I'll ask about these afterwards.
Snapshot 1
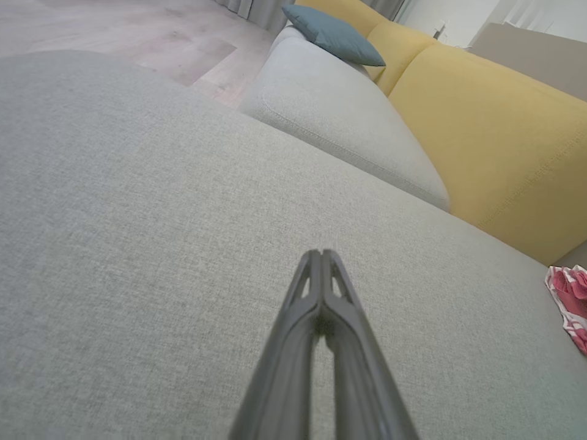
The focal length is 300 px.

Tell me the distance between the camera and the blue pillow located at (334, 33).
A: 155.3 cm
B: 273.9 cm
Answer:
A: 155.3 cm
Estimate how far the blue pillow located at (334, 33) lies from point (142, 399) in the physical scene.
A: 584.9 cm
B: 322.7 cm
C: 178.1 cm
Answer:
C: 178.1 cm
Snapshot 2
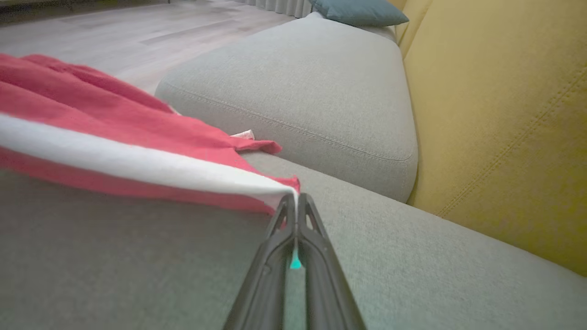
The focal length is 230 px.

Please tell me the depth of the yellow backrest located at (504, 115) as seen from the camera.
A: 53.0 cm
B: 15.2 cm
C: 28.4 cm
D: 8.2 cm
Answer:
C: 28.4 cm
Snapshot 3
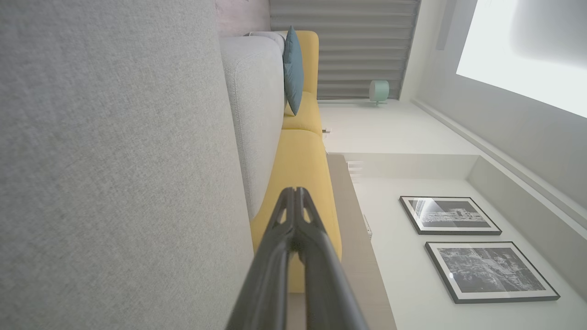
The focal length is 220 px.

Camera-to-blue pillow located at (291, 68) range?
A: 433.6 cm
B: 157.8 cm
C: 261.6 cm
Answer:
B: 157.8 cm
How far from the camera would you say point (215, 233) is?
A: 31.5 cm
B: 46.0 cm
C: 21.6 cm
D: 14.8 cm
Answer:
A: 31.5 cm
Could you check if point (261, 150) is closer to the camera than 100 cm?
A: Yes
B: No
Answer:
A: Yes
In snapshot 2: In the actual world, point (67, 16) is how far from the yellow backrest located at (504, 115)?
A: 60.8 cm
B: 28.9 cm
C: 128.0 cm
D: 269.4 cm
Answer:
D: 269.4 cm
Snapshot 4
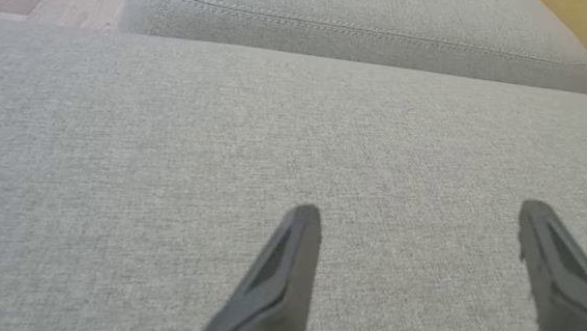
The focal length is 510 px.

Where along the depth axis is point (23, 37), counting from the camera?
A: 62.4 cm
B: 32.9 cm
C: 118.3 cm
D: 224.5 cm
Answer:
B: 32.9 cm
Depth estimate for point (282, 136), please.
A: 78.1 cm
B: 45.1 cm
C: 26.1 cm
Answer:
C: 26.1 cm
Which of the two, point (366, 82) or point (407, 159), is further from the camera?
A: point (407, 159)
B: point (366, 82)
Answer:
B: point (366, 82)
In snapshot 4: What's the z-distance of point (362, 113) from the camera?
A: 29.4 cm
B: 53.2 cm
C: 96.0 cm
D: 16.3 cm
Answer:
A: 29.4 cm
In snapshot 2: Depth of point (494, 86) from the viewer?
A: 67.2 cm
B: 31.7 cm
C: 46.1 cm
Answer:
B: 31.7 cm
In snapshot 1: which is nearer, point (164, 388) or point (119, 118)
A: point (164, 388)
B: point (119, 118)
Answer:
A: point (164, 388)
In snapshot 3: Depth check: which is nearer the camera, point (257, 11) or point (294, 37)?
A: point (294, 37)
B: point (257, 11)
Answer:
A: point (294, 37)
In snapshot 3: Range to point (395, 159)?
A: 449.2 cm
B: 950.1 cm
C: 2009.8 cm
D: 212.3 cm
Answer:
D: 212.3 cm
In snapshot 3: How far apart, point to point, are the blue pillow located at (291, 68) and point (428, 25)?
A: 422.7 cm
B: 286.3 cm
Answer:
B: 286.3 cm
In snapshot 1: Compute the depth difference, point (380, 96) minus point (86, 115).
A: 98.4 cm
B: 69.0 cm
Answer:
A: 98.4 cm
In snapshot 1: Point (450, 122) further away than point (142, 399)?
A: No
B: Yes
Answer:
B: Yes
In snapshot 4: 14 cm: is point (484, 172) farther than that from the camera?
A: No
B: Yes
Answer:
B: Yes
